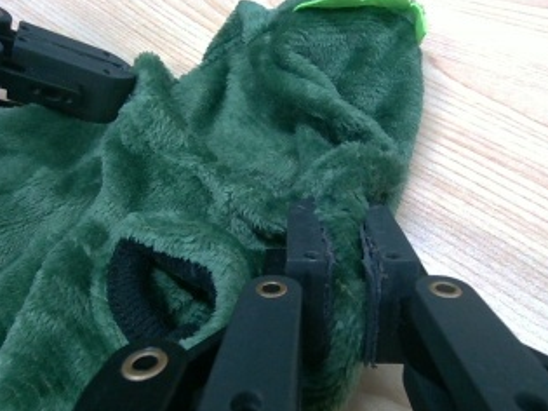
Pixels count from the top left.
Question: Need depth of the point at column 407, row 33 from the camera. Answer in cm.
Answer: 11.5

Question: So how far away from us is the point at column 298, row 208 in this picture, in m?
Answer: 0.092

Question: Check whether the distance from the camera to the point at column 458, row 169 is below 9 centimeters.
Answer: nope

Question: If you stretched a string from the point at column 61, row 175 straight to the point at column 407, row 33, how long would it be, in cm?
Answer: 11.6

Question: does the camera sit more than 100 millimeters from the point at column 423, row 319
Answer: nope

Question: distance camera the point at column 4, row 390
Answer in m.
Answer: 0.085

